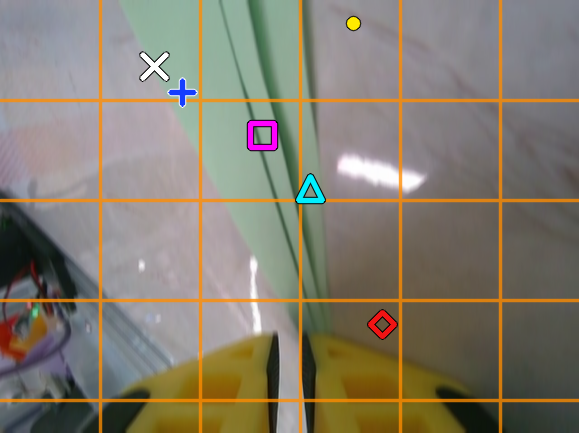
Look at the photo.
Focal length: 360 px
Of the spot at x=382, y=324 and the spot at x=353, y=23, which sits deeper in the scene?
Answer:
The spot at x=382, y=324.
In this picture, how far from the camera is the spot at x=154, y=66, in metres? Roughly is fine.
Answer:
0.09 m.
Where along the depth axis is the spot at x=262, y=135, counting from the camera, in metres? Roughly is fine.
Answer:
0.07 m.
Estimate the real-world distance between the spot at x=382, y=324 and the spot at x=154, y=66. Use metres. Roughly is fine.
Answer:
0.08 m.
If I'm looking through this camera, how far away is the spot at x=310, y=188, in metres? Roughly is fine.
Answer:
0.07 m.
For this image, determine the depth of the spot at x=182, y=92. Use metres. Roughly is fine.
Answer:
0.09 m.
